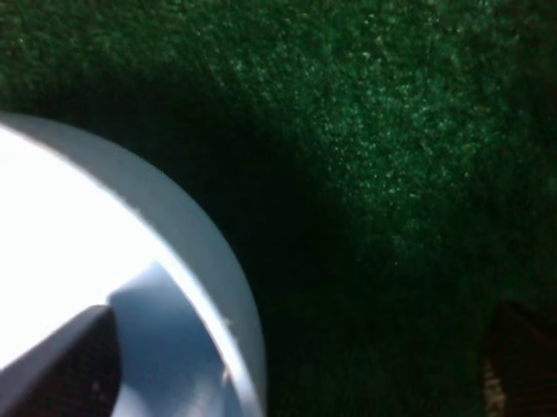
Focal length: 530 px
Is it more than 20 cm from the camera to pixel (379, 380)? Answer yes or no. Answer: no
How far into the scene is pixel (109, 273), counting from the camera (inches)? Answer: Depth: 5 in.
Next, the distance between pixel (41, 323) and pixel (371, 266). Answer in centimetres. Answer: approx 8 cm
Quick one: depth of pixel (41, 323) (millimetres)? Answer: 128 mm from the camera.
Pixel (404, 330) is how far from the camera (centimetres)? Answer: Maybe 13 cm.
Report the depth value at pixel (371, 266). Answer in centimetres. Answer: 13 cm or so.
